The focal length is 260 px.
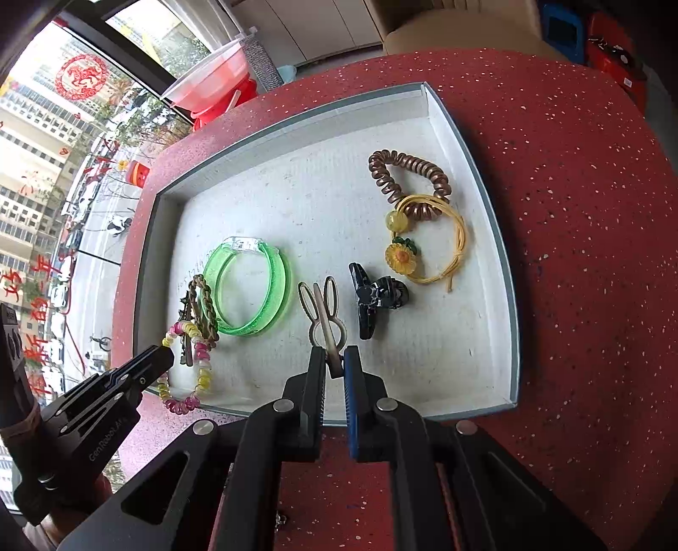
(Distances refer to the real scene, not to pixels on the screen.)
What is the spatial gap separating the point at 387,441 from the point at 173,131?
320.4 cm

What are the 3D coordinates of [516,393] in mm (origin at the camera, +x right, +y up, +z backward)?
(80, -45, -85)

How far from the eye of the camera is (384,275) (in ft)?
0.502

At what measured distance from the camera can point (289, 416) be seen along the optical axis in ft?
0.241

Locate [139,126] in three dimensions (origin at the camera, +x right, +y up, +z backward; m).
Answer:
(-2.487, 2.100, -2.167)

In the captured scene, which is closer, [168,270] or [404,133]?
[404,133]

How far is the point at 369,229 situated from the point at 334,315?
0.200 feet

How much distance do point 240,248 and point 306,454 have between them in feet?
0.507

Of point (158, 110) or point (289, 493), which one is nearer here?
point (289, 493)

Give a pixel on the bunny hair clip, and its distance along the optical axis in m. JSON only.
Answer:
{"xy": [324, 314], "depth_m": 0.138}

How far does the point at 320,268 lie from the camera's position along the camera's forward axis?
17.0 cm

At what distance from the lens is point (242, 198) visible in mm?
215

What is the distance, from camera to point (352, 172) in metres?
0.179

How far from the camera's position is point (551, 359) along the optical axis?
0.352 feet

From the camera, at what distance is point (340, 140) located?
190mm

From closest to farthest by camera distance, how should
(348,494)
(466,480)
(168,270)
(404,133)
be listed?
1. (466,480)
2. (348,494)
3. (404,133)
4. (168,270)

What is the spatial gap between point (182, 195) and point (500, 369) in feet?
1.064

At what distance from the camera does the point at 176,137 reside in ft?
6.843
